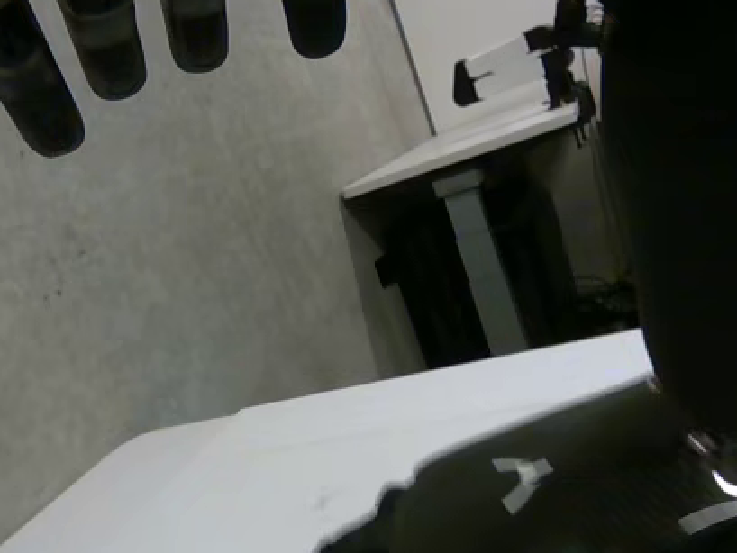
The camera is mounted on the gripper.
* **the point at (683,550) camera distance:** 148 millimeters
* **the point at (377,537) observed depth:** 198 millimeters
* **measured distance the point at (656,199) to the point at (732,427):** 45 millimeters
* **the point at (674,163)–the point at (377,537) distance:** 131 millimeters
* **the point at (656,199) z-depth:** 123 millimeters
